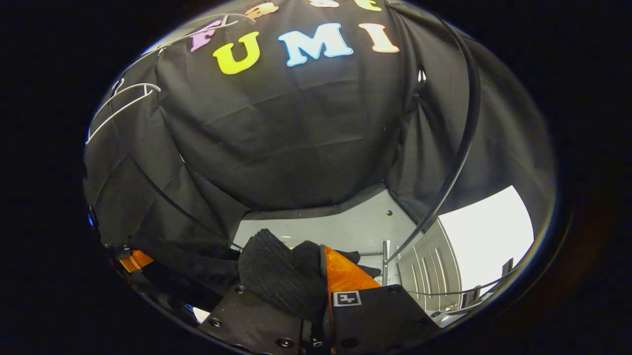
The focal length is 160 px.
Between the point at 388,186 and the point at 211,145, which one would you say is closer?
the point at 211,145

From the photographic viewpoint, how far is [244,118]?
0.69 metres

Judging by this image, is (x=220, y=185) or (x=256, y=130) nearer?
(x=256, y=130)

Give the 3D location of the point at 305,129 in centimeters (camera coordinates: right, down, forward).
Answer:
(-5.9, -29.7, 76.1)

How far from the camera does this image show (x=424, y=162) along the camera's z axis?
0.80m

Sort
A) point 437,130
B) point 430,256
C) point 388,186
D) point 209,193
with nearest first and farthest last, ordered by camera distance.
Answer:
point 430,256, point 437,130, point 209,193, point 388,186

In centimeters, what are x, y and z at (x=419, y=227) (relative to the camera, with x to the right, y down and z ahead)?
(25.9, 13.2, 32.1)

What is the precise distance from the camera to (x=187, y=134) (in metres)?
0.63

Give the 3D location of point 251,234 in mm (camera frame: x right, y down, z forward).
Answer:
(-471, 441, 1007)

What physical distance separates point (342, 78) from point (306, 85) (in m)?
0.18

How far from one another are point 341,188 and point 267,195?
49.0 cm

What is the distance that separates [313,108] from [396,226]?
900 mm

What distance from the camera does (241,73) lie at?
546 millimetres

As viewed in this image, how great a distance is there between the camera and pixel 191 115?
22.86 inches

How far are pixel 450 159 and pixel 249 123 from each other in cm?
106.7

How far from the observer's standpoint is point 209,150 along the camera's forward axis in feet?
2.40

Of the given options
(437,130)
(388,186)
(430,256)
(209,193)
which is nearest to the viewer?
(430,256)

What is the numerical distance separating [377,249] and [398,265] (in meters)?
0.18

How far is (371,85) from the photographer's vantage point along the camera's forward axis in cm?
61.5

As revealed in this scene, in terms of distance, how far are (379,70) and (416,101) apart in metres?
0.31

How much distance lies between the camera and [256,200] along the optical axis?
103.7 centimetres

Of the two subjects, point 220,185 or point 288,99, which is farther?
point 220,185

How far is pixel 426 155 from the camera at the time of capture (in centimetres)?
77.1
